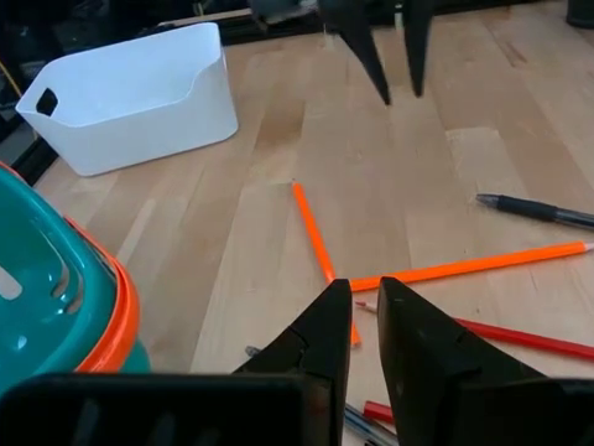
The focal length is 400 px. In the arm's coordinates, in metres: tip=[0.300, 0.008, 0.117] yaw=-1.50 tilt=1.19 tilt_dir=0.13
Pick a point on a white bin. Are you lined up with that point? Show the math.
White bin: at (161, 122)
Going straight down, the gripper lands: below the picture
Gap right in the picture: about -0.188 m
Gap up in the picture: about 0.291 m
Picture right, in the arm's axes = (cos(yaw), sin(yaw)) = (cos(-1.50), sin(-1.50)) = (0.071, -0.997)
Picture up, in the arm's axes = (-sin(yaw), cos(yaw)) = (0.997, 0.071)
Move = gap right * picture right + gap up * picture up = -0.188 * (0.071, -0.997) + 0.291 * (0.997, 0.071) = (0.277, 0.208) m
Target = tip + move = (0.300, 0.008) + (0.277, 0.208) = (0.577, 0.216) m
Length of the move = sqrt(0.277^2 + 0.208^2) = 0.346 m
Lined up (within 0.02 m)? 0.346 >= 0.02, so no
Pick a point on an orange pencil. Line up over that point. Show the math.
Orange pencil: at (571, 248)
Going straight down, the gripper lands: below the picture
Gap right in the picture: about 0.130 m
Gap up in the picture: about 0.115 m
Picture right, in the arm's axes = (cos(yaw), sin(yaw)) = (cos(-1.50), sin(-1.50)) = (0.071, -0.997)
Picture up, in the arm's axes = (-sin(yaw), cos(yaw)) = (0.997, 0.071)
Move = gap right * picture right + gap up * picture up = 0.130 * (0.071, -0.997) + 0.115 * (0.997, 0.071) = (0.124, -0.121) m
Target = tip + move = (0.300, 0.008) + (0.124, -0.121) = (0.424, -0.113) m
Length of the move = sqrt(0.124^2 + (-0.121)^2) = 0.173 m
Lined up before the move (within 0.02 m)? 0.173 >= 0.02, so no
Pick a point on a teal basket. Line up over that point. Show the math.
Teal basket: at (35, 336)
Going straight down, the gripper lands: below the picture
Gap right in the picture: about -0.238 m
Gap up in the picture: about 0.087 m
Picture right, in the arm's axes = (cos(yaw), sin(yaw)) = (cos(-1.50), sin(-1.50)) = (0.071, -0.997)
Picture up, in the arm's axes = (-sin(yaw), cos(yaw)) = (0.997, 0.071)
Move = gap right * picture right + gap up * picture up = -0.238 * (0.071, -0.997) + 0.087 * (0.997, 0.071) = (0.070, 0.243) m
Target = tip + move = (0.300, 0.008) + (0.070, 0.243) = (0.370, 0.251) m
Length of the move = sqrt(0.070^2 + 0.243^2) = 0.253 m
Lined up before the move (within 0.02 m)? 0.253 >= 0.02, so no
